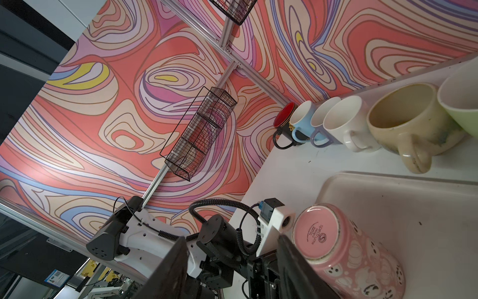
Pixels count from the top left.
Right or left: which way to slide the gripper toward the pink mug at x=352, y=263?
Right, as far as I can tell.

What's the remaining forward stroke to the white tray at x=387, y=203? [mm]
Looks like 145mm.

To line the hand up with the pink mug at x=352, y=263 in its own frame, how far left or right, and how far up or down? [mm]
Go 134mm to the right and 94mm down.

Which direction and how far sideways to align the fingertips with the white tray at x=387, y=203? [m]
That's 0.266m to the right.

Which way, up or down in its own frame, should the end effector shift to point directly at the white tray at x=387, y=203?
Move down.

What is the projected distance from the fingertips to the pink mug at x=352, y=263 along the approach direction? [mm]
The pink mug at x=352, y=263 is 45mm ahead.

